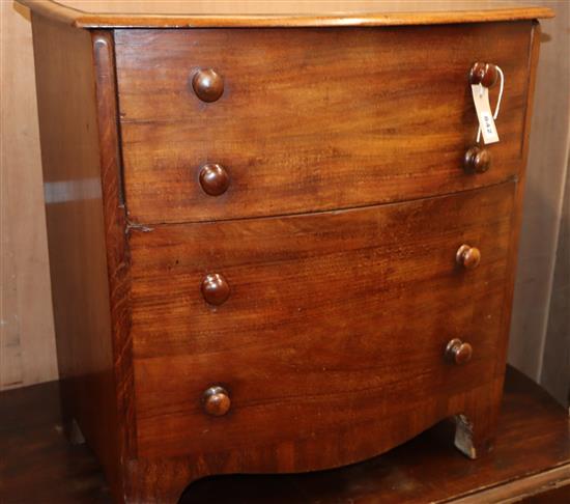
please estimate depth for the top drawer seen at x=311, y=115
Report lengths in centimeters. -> About 172.9 centimeters.
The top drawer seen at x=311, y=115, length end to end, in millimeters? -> I make the top drawer seen at x=311, y=115 about 549 millimeters.
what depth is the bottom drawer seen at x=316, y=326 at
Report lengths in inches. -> That's 71.9 inches.
